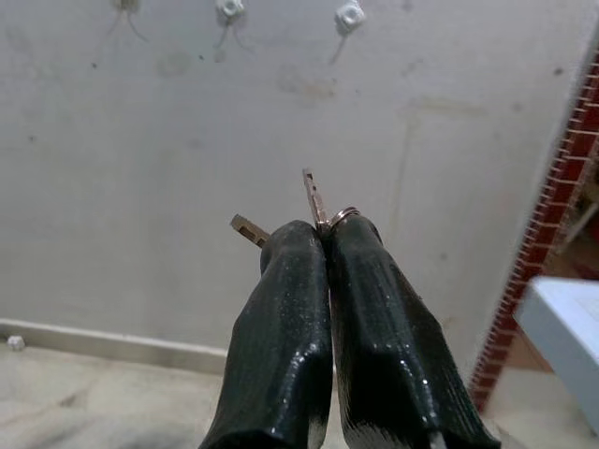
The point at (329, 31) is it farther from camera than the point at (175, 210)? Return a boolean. false
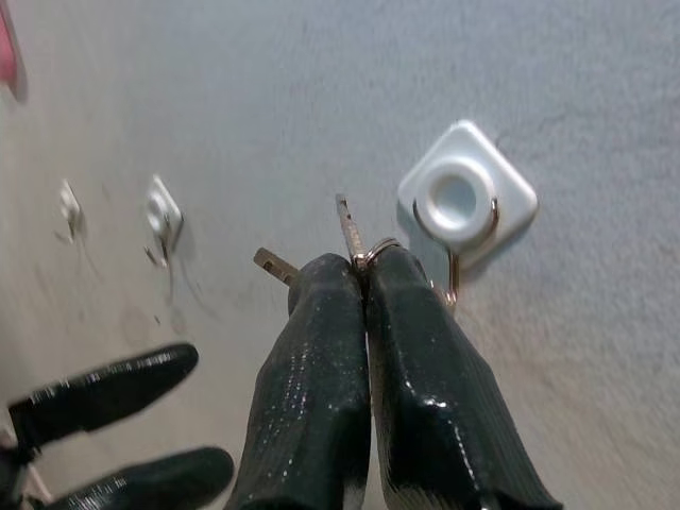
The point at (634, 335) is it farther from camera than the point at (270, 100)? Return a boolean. false
